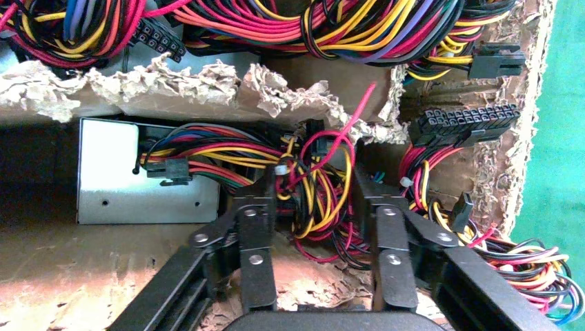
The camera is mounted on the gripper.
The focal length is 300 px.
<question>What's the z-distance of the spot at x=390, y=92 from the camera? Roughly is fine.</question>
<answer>Somewhere near 0.14 meters.</answer>
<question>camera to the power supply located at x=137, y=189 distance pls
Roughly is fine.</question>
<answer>About 0.18 meters.</answer>
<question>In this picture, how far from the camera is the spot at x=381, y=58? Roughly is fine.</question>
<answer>Around 0.12 meters.</answer>
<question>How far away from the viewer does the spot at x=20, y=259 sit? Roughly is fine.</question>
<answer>Its depth is about 0.12 meters.</answer>
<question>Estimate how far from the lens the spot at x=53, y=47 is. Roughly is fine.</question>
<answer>Depth: 0.13 meters.</answer>
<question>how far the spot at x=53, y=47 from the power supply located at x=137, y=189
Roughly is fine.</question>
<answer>Looks like 0.08 meters.</answer>
